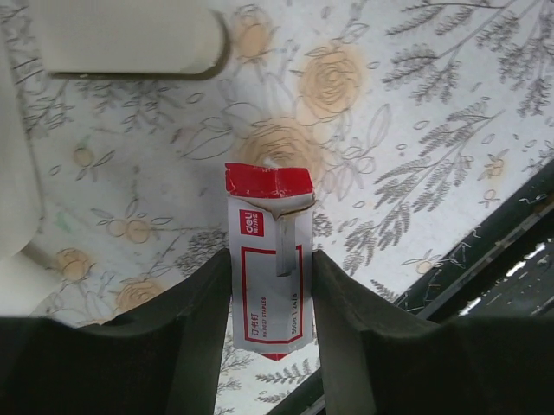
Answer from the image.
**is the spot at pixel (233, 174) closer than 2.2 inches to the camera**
No

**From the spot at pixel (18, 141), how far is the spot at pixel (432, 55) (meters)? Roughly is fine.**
0.18 meters

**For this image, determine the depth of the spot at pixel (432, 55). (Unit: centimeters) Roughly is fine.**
15 centimeters

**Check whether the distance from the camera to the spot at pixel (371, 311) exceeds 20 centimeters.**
No

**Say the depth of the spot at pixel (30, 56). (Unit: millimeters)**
132 millimeters

